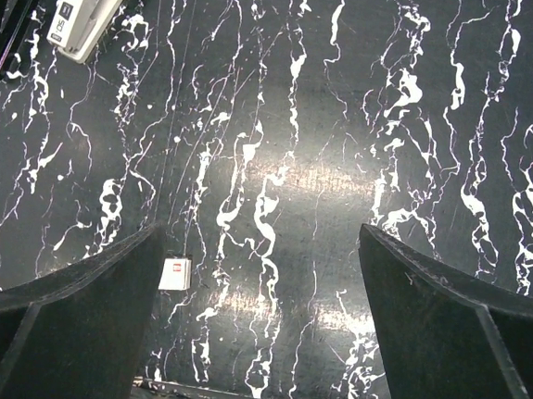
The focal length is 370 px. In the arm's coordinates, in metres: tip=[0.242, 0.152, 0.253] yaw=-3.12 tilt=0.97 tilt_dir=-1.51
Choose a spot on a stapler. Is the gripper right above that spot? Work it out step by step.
Stapler: pixel (5, 6)
Where the gripper would land: (273, 228)
Offset right in the picture ≈ -0.293 m
Offset up in the picture ≈ 0.239 m
Picture right, in the arm's axes = (cos(yaw), sin(yaw)) = (cos(-3.12), sin(-3.12)) = (-1.000, -0.022)
Picture up, in the arm's axes = (-sin(yaw), cos(yaw)) = (0.022, -1.000)
Move = offset right · picture right + offset up · picture up = -0.293 · (-1.000, -0.022) + 0.239 · (0.022, -1.000) = (0.298, -0.233) m
New position = tip + move = (0.242, 0.152) + (0.298, -0.233) = (0.540, -0.081) m
Length of the move = √(0.298² + (-0.233)²) = 0.378 m
Lined up (within 0.02 m)? 0.378 ≥ 0.02, so no
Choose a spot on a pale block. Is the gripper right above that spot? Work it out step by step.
Pale block: pixel (175, 274)
Where the gripper would land: (273, 228)
Offset right in the picture ≈ -0.099 m
Offset up in the picture ≈ -0.047 m
Picture right, in the arm's axes = (cos(yaw), sin(yaw)) = (cos(-3.12), sin(-3.12)) = (-1.000, -0.022)
Picture up, in the arm's axes = (-sin(yaw), cos(yaw)) = (0.022, -1.000)
Move = offset right · picture right + offset up · picture up = -0.099 · (-1.000, -0.022) + (-0.047) · (0.022, -1.000) = (0.098, 0.049) m
New position = tip + move = (0.242, 0.152) + (0.098, 0.049) = (0.340, 0.201) m
Length of the move = √(0.098² + 0.049²) = 0.110 m
Lined up (within 0.02 m)? 0.110 ≥ 0.02, so no
